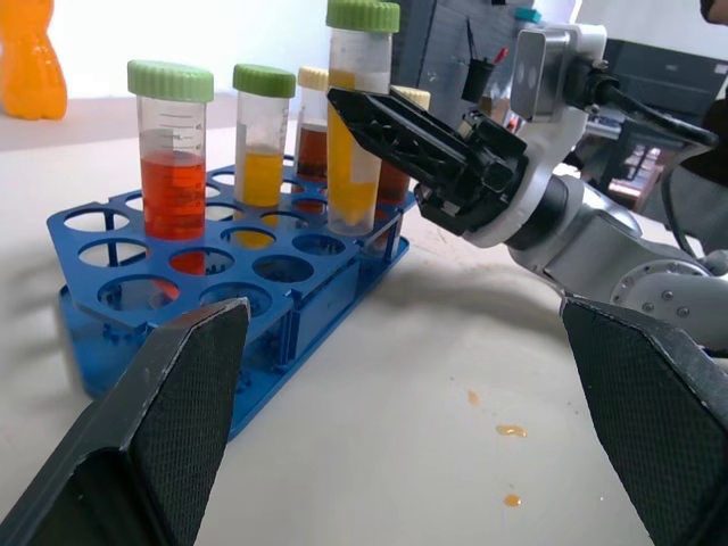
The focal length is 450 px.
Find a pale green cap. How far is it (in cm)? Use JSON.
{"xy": [150, 79], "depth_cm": 18.3}
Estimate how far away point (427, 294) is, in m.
0.308
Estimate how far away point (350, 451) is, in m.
0.179
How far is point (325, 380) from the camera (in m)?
0.213
